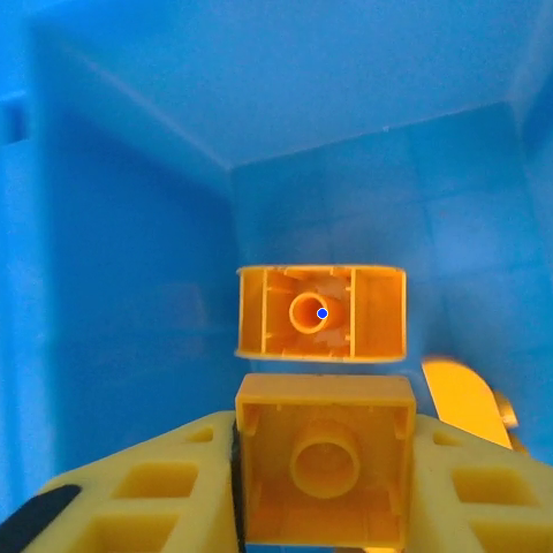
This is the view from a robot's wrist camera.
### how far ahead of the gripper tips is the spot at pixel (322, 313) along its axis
The approach-axis offset between the TCP and the spot at pixel (322, 313) is 2.6 inches.

